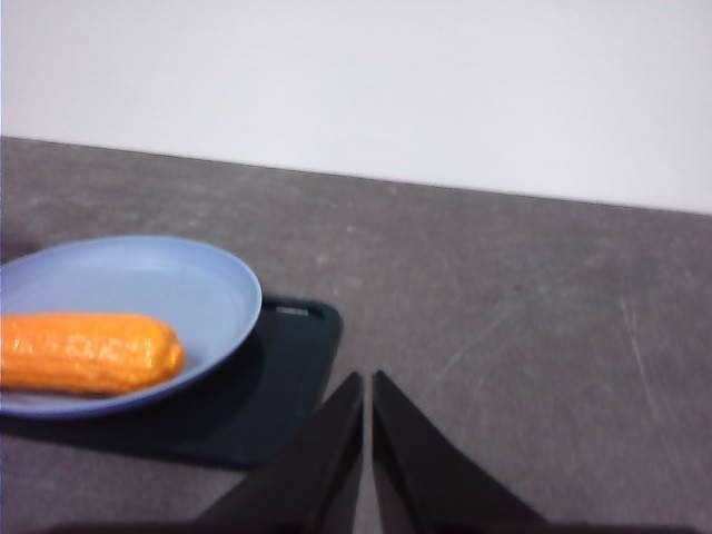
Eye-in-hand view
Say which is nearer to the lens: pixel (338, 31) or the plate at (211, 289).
the plate at (211, 289)
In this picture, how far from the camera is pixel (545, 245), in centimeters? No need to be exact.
around 56 cm
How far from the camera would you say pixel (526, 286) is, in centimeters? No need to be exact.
around 47 cm
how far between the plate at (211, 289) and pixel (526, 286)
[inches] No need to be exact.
around 11 in
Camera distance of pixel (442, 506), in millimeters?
around 68 mm
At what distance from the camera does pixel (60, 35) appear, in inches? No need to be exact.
around 27 in
